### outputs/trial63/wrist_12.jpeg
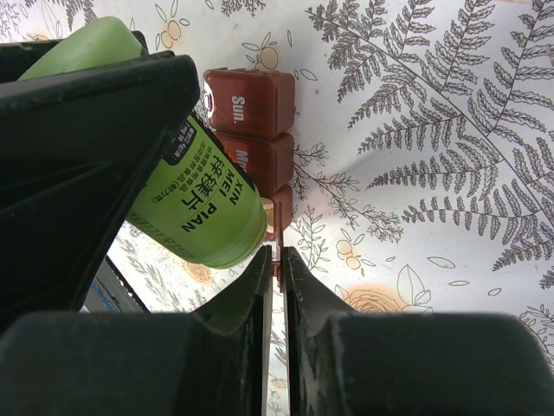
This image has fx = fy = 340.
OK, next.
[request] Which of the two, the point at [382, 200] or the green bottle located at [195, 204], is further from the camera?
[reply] the point at [382, 200]
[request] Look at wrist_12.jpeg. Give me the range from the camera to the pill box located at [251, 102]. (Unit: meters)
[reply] about 0.151 m
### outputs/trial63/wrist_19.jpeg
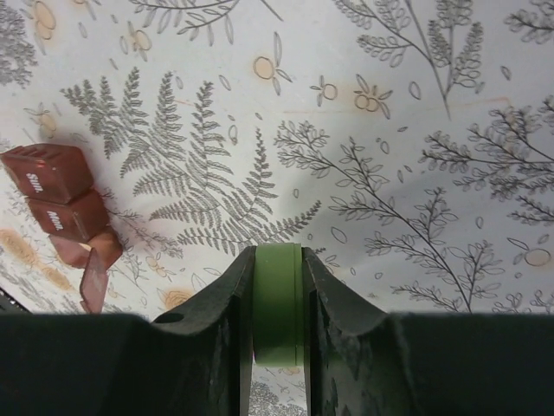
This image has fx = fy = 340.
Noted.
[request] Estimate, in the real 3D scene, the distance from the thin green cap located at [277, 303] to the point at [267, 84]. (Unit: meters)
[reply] about 0.085 m
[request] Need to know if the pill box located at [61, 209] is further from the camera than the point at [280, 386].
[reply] no
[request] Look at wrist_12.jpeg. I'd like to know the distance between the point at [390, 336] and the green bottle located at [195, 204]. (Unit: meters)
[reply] about 0.102 m
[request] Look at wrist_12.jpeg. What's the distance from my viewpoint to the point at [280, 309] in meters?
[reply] about 0.240 m
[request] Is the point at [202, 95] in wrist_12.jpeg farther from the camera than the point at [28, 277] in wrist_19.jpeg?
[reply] no
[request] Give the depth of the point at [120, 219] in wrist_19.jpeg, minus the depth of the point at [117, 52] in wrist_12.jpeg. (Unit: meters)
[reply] 0.124 m
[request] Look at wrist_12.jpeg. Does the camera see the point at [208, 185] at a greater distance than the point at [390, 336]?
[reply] yes
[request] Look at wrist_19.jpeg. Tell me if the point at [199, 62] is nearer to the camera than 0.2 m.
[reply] yes
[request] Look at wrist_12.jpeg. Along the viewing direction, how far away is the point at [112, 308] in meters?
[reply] about 0.386 m
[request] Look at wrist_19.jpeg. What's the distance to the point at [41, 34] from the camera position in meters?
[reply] about 0.160 m
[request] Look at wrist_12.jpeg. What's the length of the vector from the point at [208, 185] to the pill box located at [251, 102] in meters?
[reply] about 0.048 m
